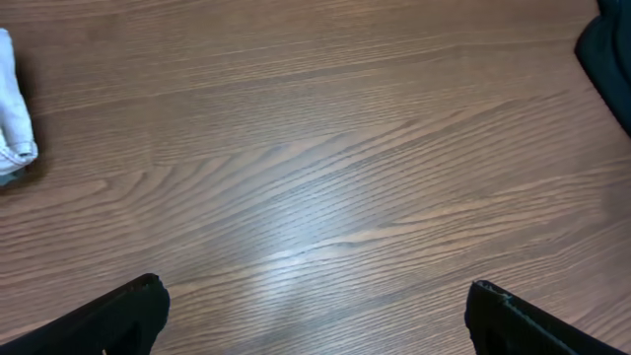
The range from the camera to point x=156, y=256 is 31.8 cm.
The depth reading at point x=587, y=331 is 37.7 cm.
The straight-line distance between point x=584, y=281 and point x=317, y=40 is 45.8 cm.
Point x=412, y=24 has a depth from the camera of 46.9 cm.
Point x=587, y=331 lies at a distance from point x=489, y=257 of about 14.4 cm.
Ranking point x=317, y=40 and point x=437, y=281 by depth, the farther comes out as point x=317, y=40.
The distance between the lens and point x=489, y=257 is 38.2 cm.
